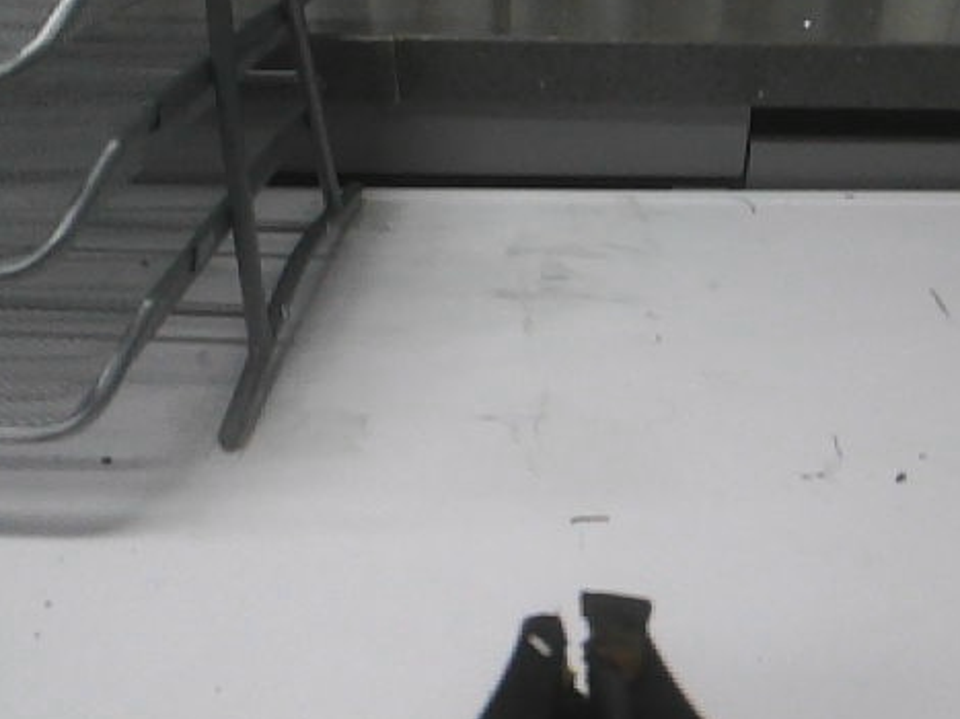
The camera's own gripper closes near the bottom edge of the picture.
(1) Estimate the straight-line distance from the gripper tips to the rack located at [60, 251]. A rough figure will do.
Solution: 29 centimeters
